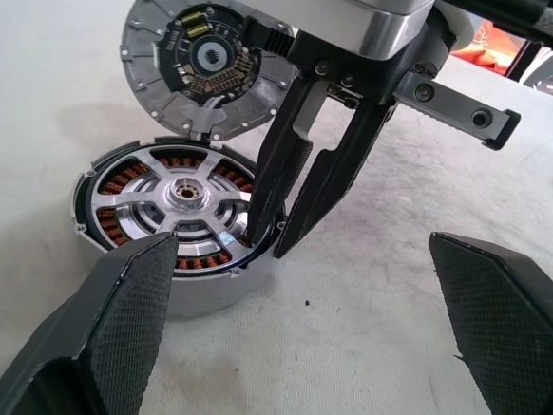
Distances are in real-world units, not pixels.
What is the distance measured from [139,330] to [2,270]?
0.481ft

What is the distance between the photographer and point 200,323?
183 millimetres

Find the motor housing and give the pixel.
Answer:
(192, 295)

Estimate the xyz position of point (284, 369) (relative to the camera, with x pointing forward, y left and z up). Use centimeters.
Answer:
(17.6, -0.4, -7.8)

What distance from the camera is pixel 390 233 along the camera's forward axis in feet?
0.878

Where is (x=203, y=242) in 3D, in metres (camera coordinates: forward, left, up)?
(0.173, 0.034, -0.016)

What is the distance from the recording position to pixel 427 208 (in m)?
0.301

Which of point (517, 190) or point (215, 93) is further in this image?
point (517, 190)

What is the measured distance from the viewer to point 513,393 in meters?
0.069

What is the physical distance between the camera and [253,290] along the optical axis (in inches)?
7.80

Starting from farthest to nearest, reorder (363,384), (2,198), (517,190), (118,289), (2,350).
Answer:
(517,190), (2,198), (363,384), (2,350), (118,289)

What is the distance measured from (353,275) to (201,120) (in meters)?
0.128

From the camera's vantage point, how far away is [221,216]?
0.609 ft

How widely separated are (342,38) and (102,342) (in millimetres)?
84

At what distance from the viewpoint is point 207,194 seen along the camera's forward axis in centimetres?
18.8

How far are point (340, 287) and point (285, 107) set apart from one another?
11.8cm

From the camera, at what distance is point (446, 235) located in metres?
0.096

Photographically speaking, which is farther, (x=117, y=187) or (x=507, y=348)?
(x=117, y=187)
